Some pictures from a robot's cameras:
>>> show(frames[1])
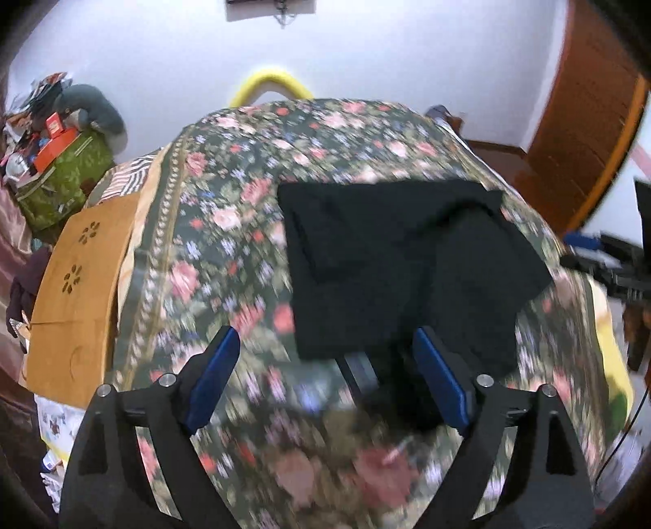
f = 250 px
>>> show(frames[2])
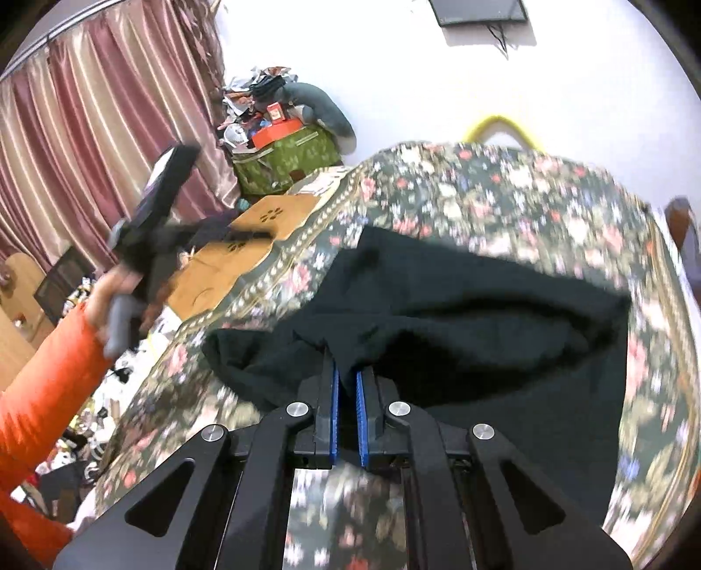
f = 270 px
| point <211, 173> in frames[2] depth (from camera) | 1536 millimetres |
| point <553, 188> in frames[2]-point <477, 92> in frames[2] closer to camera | Point <553, 188> in frames[2] |
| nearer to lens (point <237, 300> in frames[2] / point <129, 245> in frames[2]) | Point <129, 245> in frames[2] |
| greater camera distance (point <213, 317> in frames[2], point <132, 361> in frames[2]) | Point <132, 361> in frames[2] |
